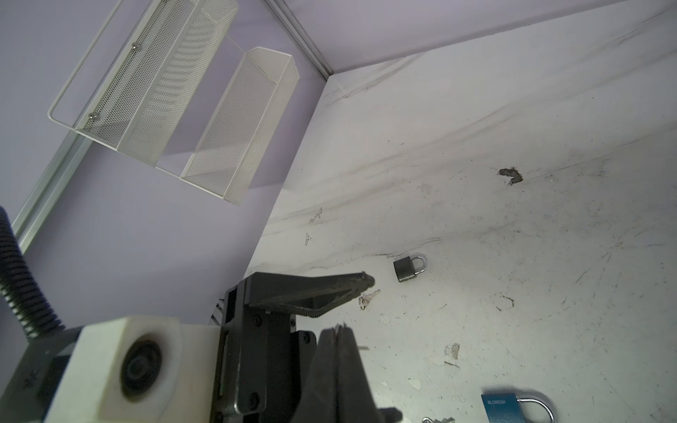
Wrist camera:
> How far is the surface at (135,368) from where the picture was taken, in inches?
about 3.6 inches
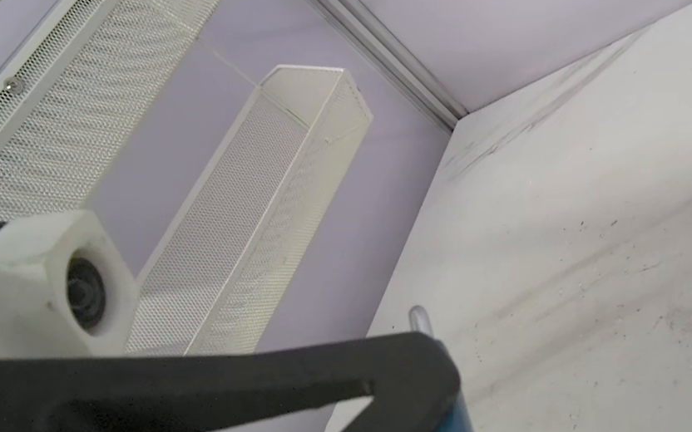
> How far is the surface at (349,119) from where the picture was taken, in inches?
about 23.1 inches
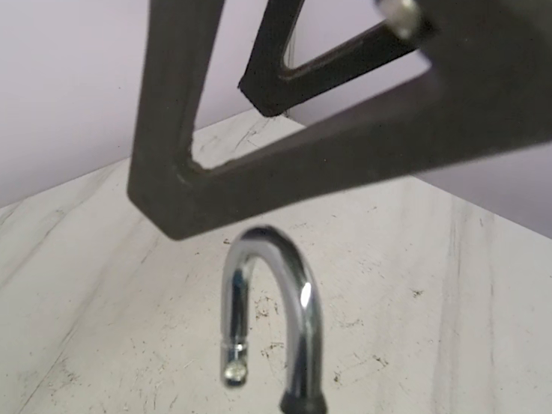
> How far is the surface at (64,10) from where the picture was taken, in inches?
about 22.0 inches
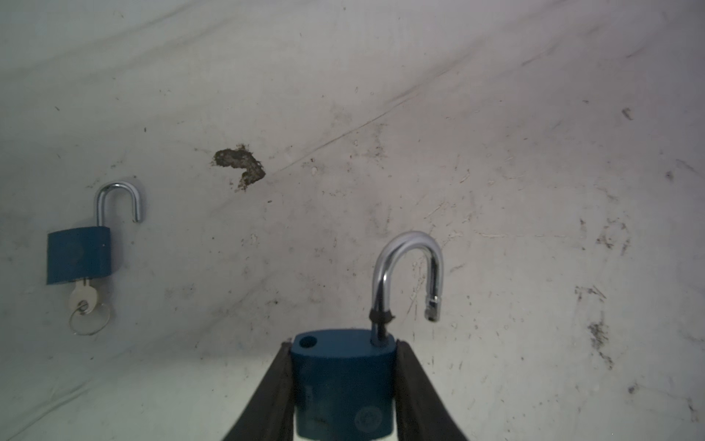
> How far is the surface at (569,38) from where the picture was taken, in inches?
about 8.2 inches
